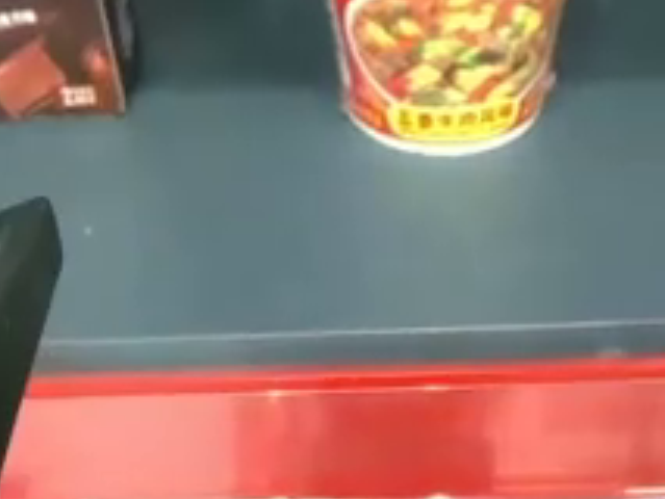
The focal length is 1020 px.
What distance separates the shelf located at (407, 425) from the camera (centimeters)? No need to be exact. Spell it out. twenty-six centimetres
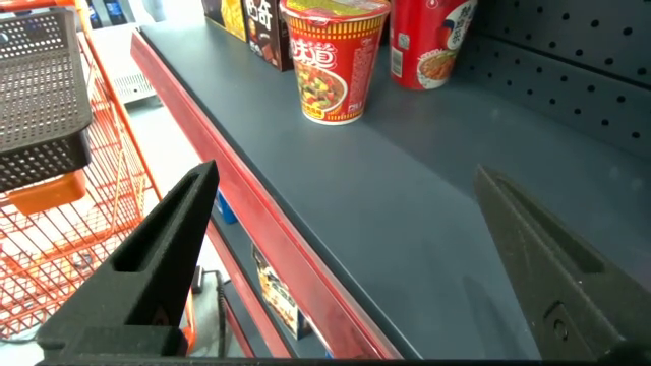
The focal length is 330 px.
What distance separates the shelf located at (427, 234) from the camera (centimeters)? No need to be exact. Spell it out. twenty-seven centimetres
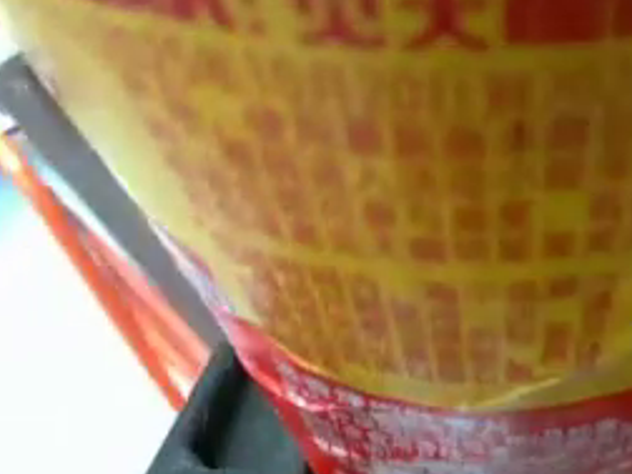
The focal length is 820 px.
What distance separates pixel (99, 442) from the camera (centimeters)? No need to be exact. Spell it out. one hundred fifty-eight centimetres
